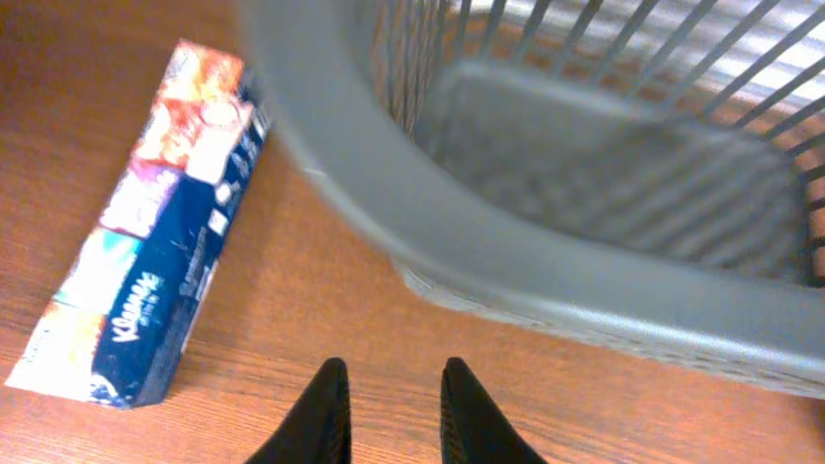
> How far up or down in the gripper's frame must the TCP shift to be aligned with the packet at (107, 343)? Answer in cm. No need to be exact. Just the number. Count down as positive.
10
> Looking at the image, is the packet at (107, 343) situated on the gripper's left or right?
left
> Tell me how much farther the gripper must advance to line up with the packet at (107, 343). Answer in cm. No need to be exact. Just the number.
13
